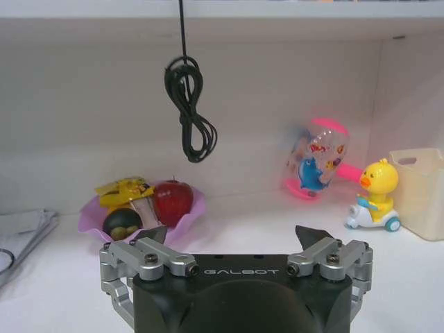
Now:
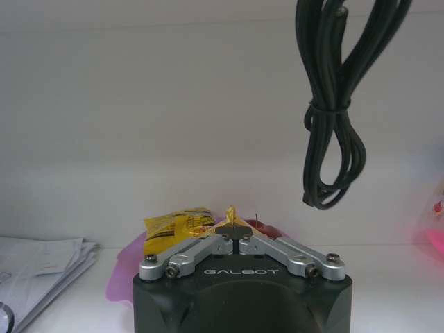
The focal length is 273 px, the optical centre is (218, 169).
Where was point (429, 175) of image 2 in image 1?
[284, 143]
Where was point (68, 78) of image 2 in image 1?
[20, 84]
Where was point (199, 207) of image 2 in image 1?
[134, 175]
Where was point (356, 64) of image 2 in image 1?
[192, 100]
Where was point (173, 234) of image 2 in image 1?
[118, 192]
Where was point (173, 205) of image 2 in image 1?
[115, 176]
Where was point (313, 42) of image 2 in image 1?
[173, 93]
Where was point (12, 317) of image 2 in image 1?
[12, 254]
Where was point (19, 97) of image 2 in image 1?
out of view
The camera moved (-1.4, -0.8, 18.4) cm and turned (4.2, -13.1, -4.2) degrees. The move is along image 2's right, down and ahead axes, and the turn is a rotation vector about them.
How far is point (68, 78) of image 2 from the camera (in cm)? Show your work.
Same point in image 1: (20, 84)
Lens distortion: small
With the camera's turn undone = (20, 84) rotated by (-4.2, 13.1, 4.2) degrees = (111, 104)
Parallax in x = 111 − 68 = 43 px
Pixels from centre = 111 − 218 = -107 px
Depth = (focal length × move right − pixels from centre × move ahead) ÷ parallax = (273 × (-1.4) − (-107) × 18.4) ÷ 43 = (-382.2 − (-1968.8)) ÷ 43 = 1586.6 ÷ 43 = 36.9 cm
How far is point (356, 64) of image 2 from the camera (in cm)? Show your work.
Same point in image 1: (192, 100)
Lens distortion: small
With the camera's turn undone = (192, 100) rotated by (-4.2, 13.1, 4.2) degrees = (259, 121)
Parallax in x = 259 − 356 = -97 px
Pixels from centre = 259 − 218 = 41 px
Depth = (focal length × move right − pixels from centre × move ahead) ÷ parallax = (273 × (-1.4) − 41 × 18.4) ÷ (-97) = (-382.2 − 754.4) ÷ (-97) = -1136.6 ÷ (-97) = 11.7 cm
